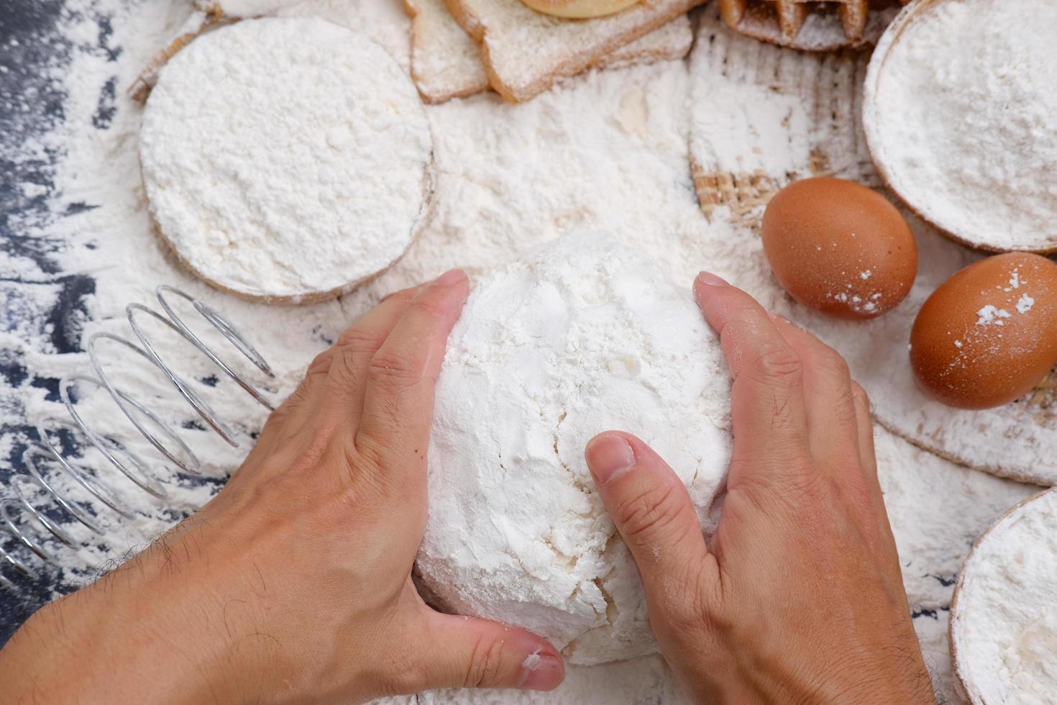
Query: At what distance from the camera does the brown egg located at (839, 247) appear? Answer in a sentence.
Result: The brown egg located at (839, 247) has a depth from the camera of 36.6 cm.
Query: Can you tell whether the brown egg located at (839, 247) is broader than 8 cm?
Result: Nope.
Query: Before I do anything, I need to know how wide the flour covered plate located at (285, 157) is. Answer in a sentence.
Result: The span of the flour covered plate located at (285, 157) from edge to edge is 10.4 cm.
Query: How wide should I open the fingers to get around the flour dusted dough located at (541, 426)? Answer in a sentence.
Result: The real width of the flour dusted dough located at (541, 426) is roughly 12.1 cm.
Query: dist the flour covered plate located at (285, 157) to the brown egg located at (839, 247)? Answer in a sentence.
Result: In the real scene, the flour covered plate located at (285, 157) and the brown egg located at (839, 247) are separated by 19.7 cm, point to point.
